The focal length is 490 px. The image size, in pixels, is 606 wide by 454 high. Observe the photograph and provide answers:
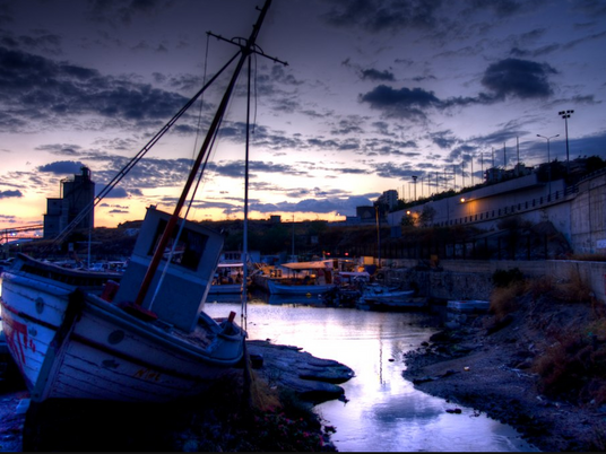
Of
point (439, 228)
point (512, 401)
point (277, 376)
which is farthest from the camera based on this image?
point (439, 228)

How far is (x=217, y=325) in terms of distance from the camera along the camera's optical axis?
1457 centimetres

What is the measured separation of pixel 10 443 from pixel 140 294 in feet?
11.3

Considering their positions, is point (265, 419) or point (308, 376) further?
point (308, 376)

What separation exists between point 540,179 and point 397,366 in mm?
50282

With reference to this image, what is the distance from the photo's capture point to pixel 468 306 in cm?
3273

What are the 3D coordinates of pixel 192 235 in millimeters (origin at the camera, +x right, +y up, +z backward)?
(-2606, -203, -11601)

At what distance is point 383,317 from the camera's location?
37.8 metres

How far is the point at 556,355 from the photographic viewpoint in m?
14.0

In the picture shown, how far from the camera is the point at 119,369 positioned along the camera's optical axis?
861 cm

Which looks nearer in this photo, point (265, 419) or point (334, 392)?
point (265, 419)

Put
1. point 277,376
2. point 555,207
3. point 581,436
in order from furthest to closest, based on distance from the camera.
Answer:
point 555,207
point 277,376
point 581,436

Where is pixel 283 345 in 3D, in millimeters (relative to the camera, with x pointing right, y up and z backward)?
(-943, -5652, -23316)

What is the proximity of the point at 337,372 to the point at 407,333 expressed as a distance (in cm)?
1228

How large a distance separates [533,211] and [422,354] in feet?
130

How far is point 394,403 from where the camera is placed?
48.9 ft

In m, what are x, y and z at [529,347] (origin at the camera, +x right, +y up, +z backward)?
(8.67, -4.61, -18.39)

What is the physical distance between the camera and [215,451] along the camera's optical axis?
927 cm

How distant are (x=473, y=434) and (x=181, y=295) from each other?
25.8ft

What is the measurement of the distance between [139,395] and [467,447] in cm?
739

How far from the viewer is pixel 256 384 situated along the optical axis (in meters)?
12.3

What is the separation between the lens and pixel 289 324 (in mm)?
34069

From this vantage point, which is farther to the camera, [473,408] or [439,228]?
[439,228]
